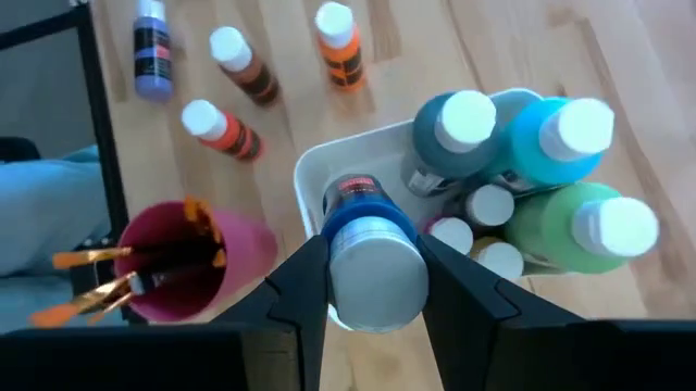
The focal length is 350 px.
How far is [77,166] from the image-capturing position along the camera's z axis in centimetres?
64.4

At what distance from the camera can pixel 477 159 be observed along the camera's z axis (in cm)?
19.5

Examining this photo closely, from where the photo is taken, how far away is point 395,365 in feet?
1.054

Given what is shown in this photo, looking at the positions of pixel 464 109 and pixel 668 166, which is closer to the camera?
pixel 464 109

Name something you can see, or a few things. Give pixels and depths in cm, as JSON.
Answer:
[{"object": "white tray", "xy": [326, 163], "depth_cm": 30.6}, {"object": "blue white-capped paint bottle", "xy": [355, 201], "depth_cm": 11.3}]

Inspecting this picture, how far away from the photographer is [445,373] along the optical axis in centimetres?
8.4

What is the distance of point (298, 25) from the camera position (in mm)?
367

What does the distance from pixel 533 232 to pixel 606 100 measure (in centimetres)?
21.3

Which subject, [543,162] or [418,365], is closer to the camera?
[543,162]

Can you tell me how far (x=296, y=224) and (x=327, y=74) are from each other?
0.154 metres

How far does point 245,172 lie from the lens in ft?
1.166

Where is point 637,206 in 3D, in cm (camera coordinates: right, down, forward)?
(13.3, 0.7, 16.0)

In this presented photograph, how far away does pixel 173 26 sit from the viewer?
381 millimetres

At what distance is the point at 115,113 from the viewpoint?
0.376 meters

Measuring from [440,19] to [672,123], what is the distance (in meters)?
0.233

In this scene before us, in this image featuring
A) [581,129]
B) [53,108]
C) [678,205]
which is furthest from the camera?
[53,108]

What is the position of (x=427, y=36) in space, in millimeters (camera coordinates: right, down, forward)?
(81, -155, 352)

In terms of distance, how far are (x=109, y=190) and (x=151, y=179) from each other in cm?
4.7
